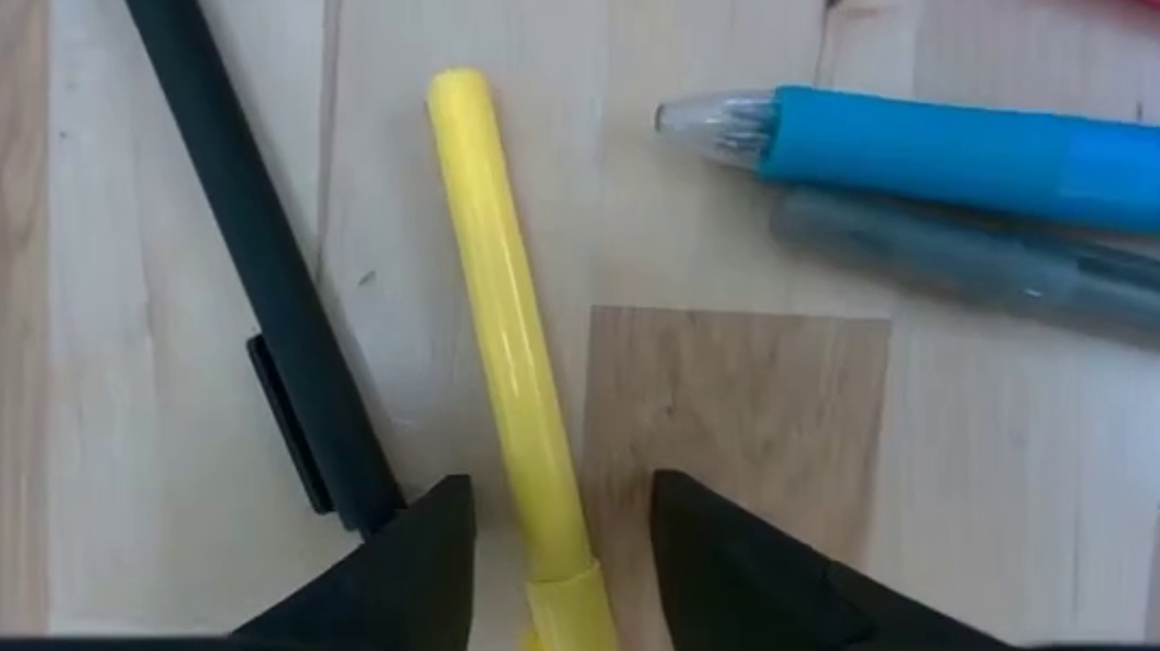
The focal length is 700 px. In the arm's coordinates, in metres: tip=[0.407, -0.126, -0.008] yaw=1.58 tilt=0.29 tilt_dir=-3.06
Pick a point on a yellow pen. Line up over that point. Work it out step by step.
Yellow pen: at (568, 594)
Going straight down, the gripper lands at: (571, 508)
Error right in the image ≈ -0.002 m
Error up in the image ≈ -0.010 m
Image right, in the arm's axes = (cos(yaw), sin(yaw)) = (cos(1.58), sin(1.58)) = (-0.009, 1.000)
Image up, in the arm's axes = (-sin(yaw), cos(yaw)) = (-1.000, -0.009)
Move = error right × image right + error up × image up = -0.002 × (-0.009, 1.000) + (-0.010) × (-1.000, -0.009) = (0.010, -0.002) m
New position = tip + move = (0.407, -0.126) + (0.010, -0.002) = (0.417, -0.128) m
Distance to move = √(0.010² + (-0.002)²) = 0.010 m
Lined up to begin with (within 0.02 m)? 0.010 < 0.02, so yes
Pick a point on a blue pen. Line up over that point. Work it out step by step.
Blue pen: at (1025, 164)
Going straight down, the gripper lands at: (571, 508)
Error right in the image ≈ 0.057 m
Error up in the image ≈ 0.048 m
Image right, in the arm's axes = (cos(yaw), sin(yaw)) = (cos(1.58), sin(1.58)) = (-0.009, 1.000)
Image up, in the arm's axes = (-sin(yaw), cos(yaw)) = (-1.000, -0.009)
Move = error right × image right + error up × image up = 0.057 × (-0.009, 1.000) + 0.048 × (-1.000, -0.009) = (-0.049, 0.057) m
New position = tip + move = (0.407, -0.126) + (-0.049, 0.057) = (0.358, -0.069) m
Distance to move = √((-0.049)² + 0.057²) = 0.075 m
Lined up to begin with (within 0.02 m)? 0.075 ≥ 0.02, so no
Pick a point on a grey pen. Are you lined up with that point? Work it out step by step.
Grey pen: at (1034, 273)
Going straight down, the gripper lands at: (571, 508)
Error right in the image ≈ 0.064 m
Error up in the image ≈ 0.035 m
Image right, in the arm's axes = (cos(yaw), sin(yaw)) = (cos(1.58), sin(1.58)) = (-0.009, 1.000)
Image up, in the arm's axes = (-sin(yaw), cos(yaw)) = (-1.000, -0.009)
Move = error right × image right + error up × image up = 0.064 × (-0.009, 1.000) + 0.035 × (-1.000, -0.009) = (-0.036, 0.064) m
New position = tip + move = (0.407, -0.126) + (-0.036, 0.064) = (0.371, -0.062) m
Distance to move = √((-0.036)² + 0.064²) = 0.073 m
Lined up (within 0.02 m)? 0.073 ≥ 0.02, so no
